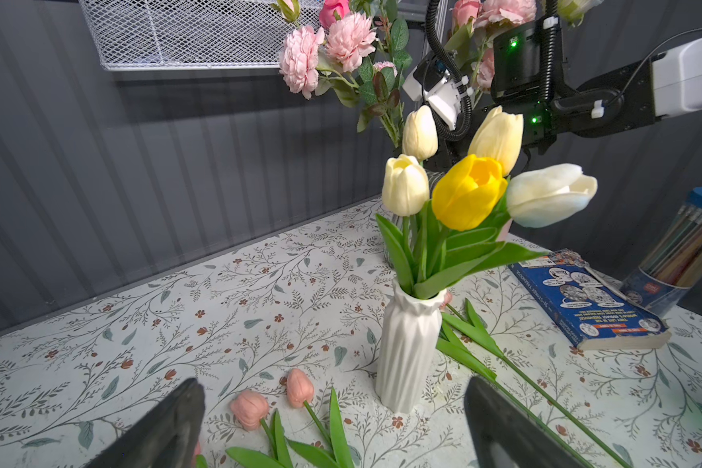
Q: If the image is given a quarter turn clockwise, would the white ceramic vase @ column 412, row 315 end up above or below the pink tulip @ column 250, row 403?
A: below
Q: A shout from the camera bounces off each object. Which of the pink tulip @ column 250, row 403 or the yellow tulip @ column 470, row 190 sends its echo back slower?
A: the pink tulip
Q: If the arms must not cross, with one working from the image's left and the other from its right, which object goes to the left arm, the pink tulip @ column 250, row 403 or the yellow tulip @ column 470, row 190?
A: the pink tulip
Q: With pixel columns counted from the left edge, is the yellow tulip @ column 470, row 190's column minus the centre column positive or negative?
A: positive
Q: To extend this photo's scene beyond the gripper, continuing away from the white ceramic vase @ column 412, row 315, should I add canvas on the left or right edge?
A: left
